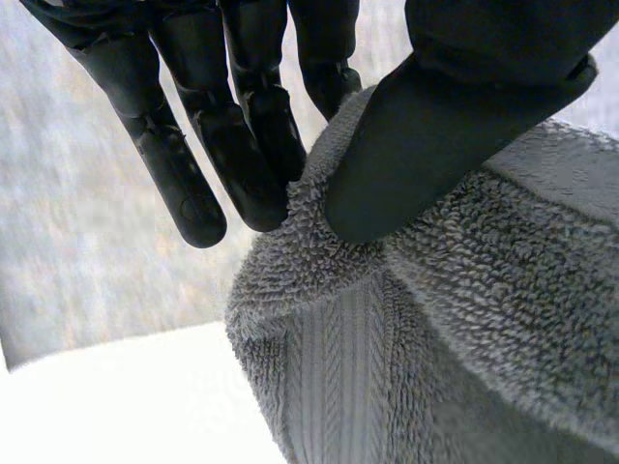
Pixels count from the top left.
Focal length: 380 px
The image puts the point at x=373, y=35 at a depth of 664 millimeters.
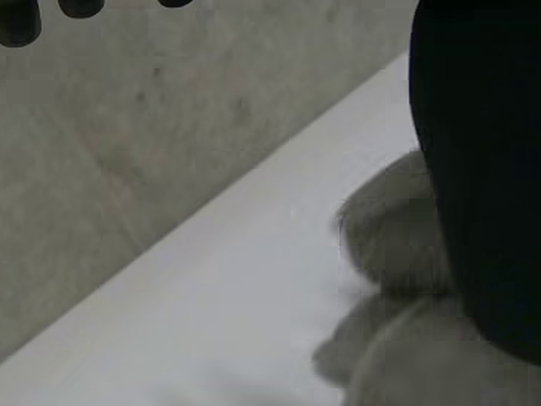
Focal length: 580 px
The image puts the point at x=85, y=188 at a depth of 648 millimeters.
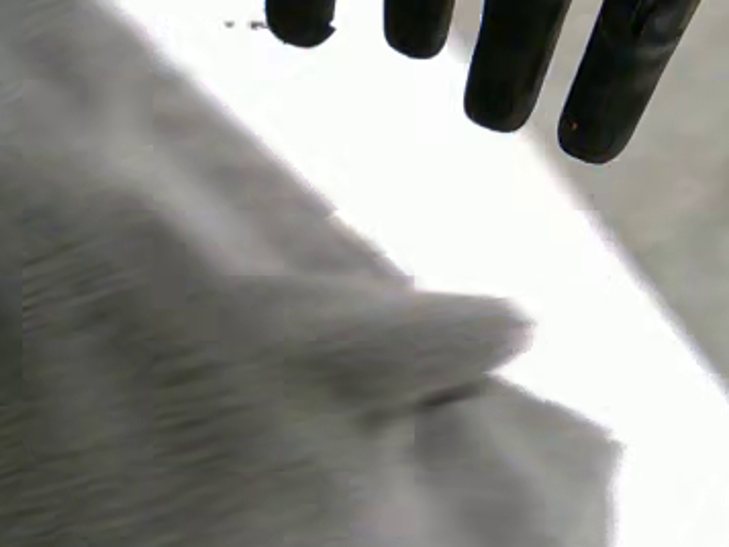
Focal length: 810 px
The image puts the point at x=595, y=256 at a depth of 656 millimeters.
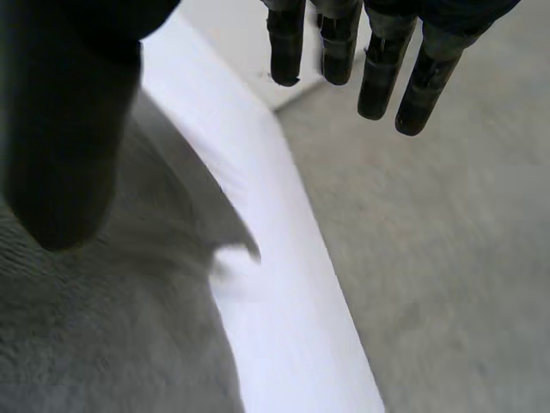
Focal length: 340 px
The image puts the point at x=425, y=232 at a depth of 634 millimeters.
